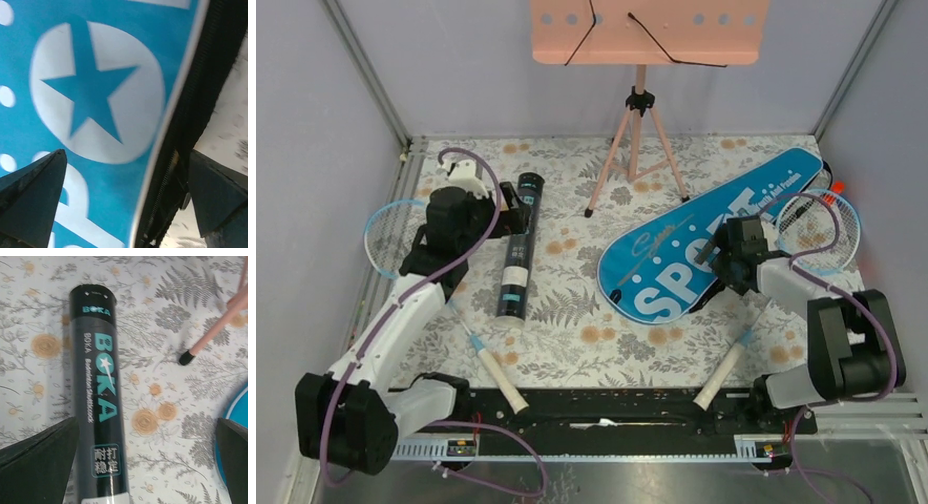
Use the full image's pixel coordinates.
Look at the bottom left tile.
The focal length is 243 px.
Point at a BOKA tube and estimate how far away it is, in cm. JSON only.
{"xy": [99, 397], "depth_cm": 28.9}
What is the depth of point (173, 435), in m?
0.373
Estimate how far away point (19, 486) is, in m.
0.083
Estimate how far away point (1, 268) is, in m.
0.363
